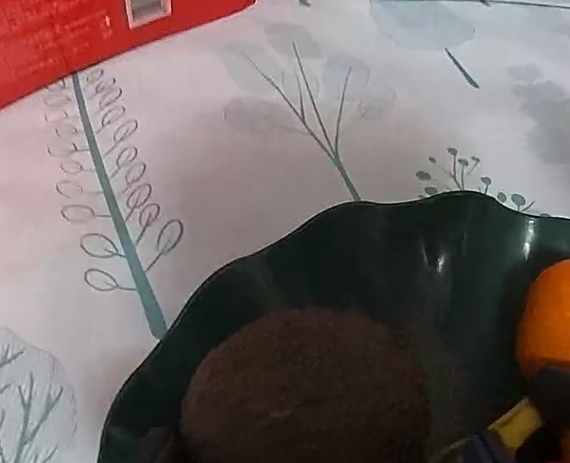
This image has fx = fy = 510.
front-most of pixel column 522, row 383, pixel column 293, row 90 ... pixel column 522, row 383
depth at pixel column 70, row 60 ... 22cm
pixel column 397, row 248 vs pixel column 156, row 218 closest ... pixel column 397, row 248
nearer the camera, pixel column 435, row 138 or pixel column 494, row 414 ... pixel column 494, row 414
